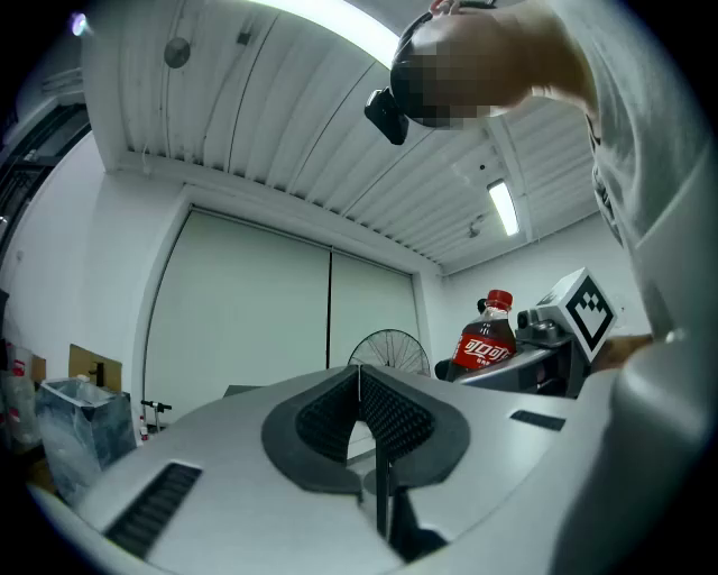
- In terms of depth, which comes first from the camera: the spot at (236, 356) or the spot at (343, 285)? Use a full sentence.
- Between the spot at (236, 356) and the spot at (343, 285), the one that comes first in depth is the spot at (236, 356).
- Estimate how far from the lens the spot at (258, 237) is. Use m. Use a full sentence.
- From the viewpoint of this photo, the spot at (258, 237) is 1.64m away.
- Given 3m, is the spot at (237, 312) nearer the camera than that? (yes/no)
- yes
